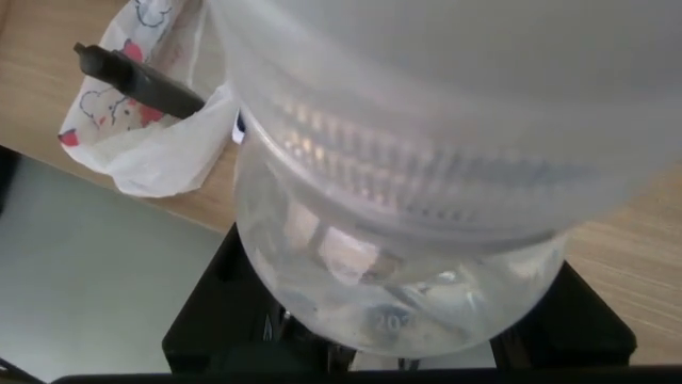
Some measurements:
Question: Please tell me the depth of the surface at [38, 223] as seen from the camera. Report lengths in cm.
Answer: It's roughly 147.7 centimeters from the lens.

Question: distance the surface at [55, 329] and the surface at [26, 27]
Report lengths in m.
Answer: It comes to 1.294 meters.

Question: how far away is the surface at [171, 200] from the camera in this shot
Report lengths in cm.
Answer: Around 45.2 centimeters.

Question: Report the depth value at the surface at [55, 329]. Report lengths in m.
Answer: The surface at [55, 329] sits about 1.371 meters away.

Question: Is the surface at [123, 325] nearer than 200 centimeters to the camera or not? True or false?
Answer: True

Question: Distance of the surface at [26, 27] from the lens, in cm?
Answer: The depth is 57.2 centimeters.

